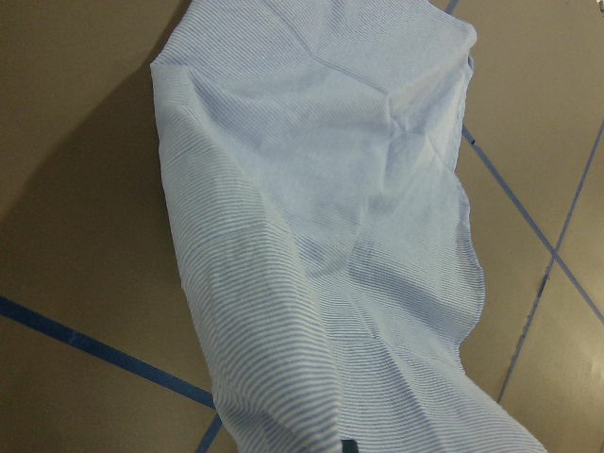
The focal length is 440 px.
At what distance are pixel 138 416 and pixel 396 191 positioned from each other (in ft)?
0.95

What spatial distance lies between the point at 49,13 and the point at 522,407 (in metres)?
0.71

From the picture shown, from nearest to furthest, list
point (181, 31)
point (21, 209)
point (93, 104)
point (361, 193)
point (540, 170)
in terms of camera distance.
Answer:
1. point (21, 209)
2. point (93, 104)
3. point (181, 31)
4. point (361, 193)
5. point (540, 170)

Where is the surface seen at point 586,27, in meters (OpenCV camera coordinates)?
(0.453, -0.321, 0.695)

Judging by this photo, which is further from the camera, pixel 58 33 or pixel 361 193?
pixel 361 193

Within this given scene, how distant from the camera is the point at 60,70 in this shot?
282mm

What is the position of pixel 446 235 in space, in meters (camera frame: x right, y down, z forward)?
(0.159, 0.007, 0.483)

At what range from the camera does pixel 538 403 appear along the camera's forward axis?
653mm

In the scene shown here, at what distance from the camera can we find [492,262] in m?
0.56

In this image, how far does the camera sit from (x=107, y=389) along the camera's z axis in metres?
0.30

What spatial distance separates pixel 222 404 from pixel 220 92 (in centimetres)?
22.0

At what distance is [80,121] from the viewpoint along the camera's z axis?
290 millimetres

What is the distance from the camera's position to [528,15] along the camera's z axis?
59.4 centimetres

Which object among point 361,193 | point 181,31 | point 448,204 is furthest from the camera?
point 448,204

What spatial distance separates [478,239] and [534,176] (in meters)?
0.16

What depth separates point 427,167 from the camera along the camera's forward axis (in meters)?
0.46

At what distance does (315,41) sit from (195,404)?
1.014ft

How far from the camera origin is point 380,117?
406 mm

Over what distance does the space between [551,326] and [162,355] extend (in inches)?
23.30

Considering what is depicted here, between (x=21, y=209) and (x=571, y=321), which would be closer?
(x=21, y=209)

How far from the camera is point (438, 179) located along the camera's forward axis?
471mm

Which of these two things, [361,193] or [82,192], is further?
[361,193]

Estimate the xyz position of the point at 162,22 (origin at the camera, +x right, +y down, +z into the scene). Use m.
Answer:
(-0.101, -0.149, 0.316)
